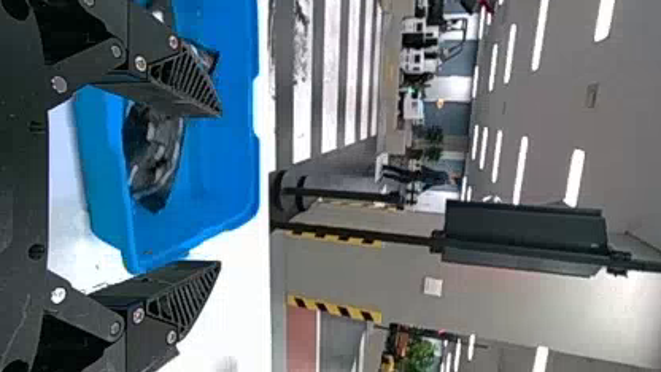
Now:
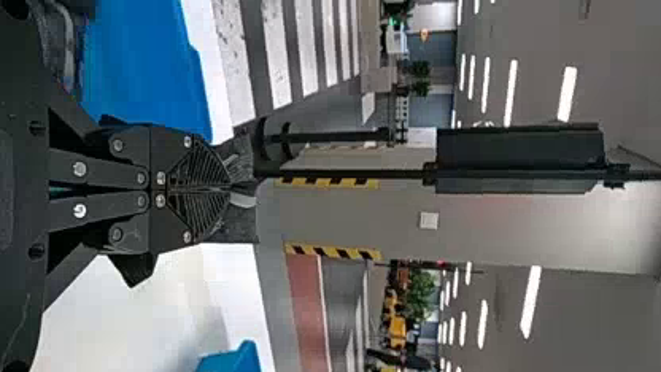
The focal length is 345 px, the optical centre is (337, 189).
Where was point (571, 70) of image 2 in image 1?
[579, 153]
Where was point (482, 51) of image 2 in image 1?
[495, 125]
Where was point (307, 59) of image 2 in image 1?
[329, 119]
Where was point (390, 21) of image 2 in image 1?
[408, 89]
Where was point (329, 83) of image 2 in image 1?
[347, 142]
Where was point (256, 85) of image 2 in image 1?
[280, 140]
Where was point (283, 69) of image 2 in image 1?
[306, 127]
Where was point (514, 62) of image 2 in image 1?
[525, 138]
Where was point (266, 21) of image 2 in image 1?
[295, 84]
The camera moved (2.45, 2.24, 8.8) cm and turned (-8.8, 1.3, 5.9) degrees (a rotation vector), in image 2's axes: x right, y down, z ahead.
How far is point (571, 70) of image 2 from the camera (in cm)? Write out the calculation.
Match in image 1: (579, 153)
Lens distortion: small
Corrected for the turn = (579, 153) rotated by (8.8, -1.3, -5.9) degrees = (568, 74)
Disparity in y = 74 - 70 = 4 px, too small to triangulate
Depth by eye: about 372.4 cm
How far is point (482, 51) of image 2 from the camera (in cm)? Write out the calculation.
Match in image 1: (495, 125)
Lens distortion: small
Corrected for the turn = (495, 125) rotated by (8.8, -1.3, -5.9) degrees = (482, 53)
Disparity in y = 53 - 51 = 2 px, too small to triangulate
Depth by eye: about 877.5 cm
